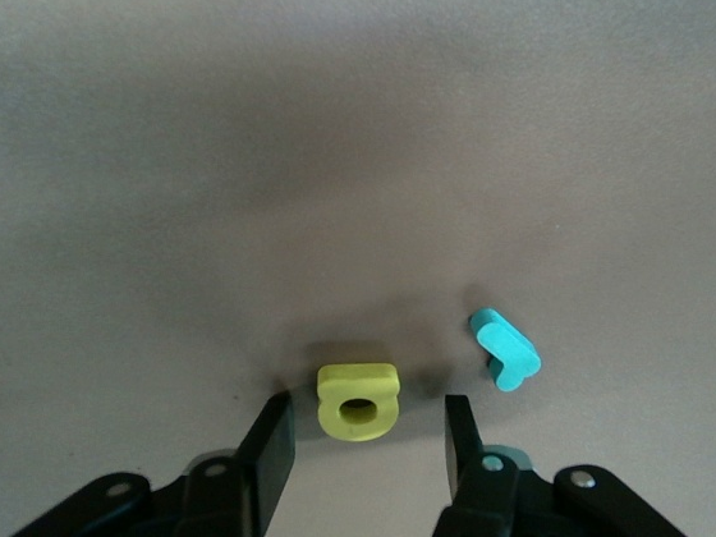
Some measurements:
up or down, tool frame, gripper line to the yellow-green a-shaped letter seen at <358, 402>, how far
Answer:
up: 1.1 cm
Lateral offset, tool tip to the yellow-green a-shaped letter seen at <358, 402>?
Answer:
left: 0.3 cm
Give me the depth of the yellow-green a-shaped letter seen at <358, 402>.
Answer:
15.4 cm
